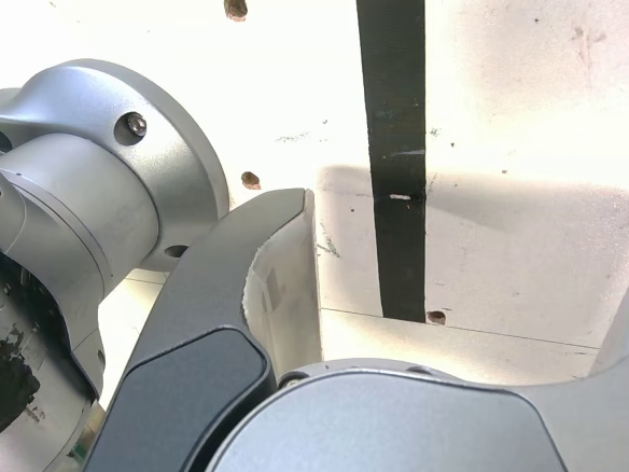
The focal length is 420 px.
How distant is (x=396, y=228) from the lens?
171 mm

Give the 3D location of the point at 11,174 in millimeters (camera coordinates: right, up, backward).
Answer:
(-102, 21, -138)

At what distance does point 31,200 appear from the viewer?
0.434ft

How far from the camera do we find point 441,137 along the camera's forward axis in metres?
0.14

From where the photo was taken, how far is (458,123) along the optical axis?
0.14 metres

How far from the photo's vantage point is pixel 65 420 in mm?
142

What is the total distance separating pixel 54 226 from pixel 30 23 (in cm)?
9.3

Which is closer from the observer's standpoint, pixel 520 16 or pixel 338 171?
pixel 520 16

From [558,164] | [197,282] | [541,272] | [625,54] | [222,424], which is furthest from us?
[541,272]

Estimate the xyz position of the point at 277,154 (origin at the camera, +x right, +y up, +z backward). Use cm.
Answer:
(-1.5, 3.2, -16.7)

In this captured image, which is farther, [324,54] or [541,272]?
[541,272]

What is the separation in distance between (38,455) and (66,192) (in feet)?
0.28

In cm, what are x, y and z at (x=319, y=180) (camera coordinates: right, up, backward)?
(0.2, 2.2, -16.8)

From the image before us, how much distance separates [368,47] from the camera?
132 millimetres

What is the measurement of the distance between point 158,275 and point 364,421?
0.21 meters

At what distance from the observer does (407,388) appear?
0.06 m

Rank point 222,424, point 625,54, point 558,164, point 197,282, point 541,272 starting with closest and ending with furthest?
point 222,424 → point 197,282 → point 625,54 → point 558,164 → point 541,272

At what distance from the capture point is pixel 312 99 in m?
0.15

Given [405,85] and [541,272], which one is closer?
[405,85]

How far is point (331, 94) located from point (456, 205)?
6.1 centimetres

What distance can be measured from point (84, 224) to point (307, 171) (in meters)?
0.08

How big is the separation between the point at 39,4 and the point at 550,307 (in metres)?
0.23

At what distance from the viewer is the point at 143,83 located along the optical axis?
0.16 m
